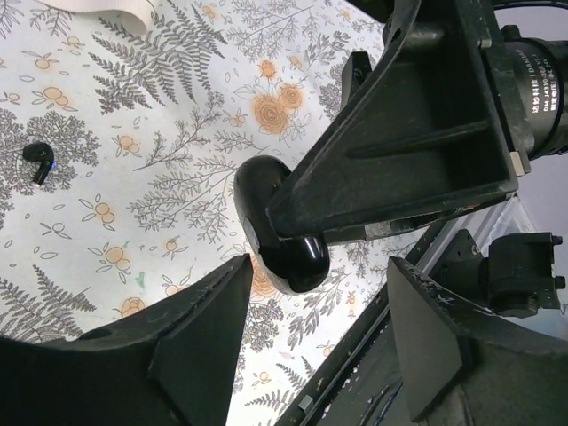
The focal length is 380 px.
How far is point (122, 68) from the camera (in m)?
0.33
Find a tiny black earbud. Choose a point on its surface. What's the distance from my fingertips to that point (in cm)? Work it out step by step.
Where the fingertips would meet: pixel (316, 265), depth: about 14.9 cm
Tiny black earbud: pixel (36, 153), depth: about 26.8 cm
Forward = object depth - fingertip depth = 26.8 - 14.9 = 11.9 cm
Right of the fingertips: about -20.1 cm
Down from the fingertips: about -6.4 cm
Total distance = sqrt(forward^2 + right^2 + down^2) = sqrt(11.9^2 + (-20.1)^2 + (-6.4)^2) = 24.2 cm
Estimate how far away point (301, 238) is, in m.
0.13
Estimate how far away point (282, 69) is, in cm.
44.0
